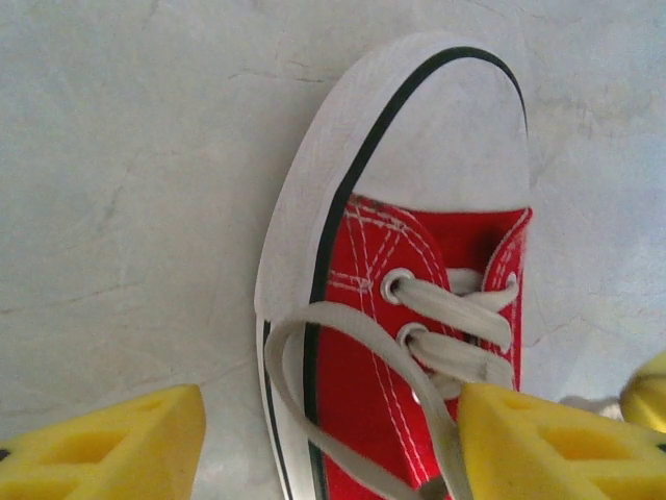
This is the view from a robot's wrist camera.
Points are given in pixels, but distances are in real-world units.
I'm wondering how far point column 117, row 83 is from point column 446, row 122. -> 8.2 centimetres
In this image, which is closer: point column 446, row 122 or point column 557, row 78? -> point column 446, row 122
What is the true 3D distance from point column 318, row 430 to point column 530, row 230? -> 15.7 centimetres
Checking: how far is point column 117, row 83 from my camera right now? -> 9.7 centimetres
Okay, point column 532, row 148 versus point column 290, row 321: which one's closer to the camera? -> point column 290, row 321
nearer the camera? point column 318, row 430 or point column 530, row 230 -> point column 318, row 430
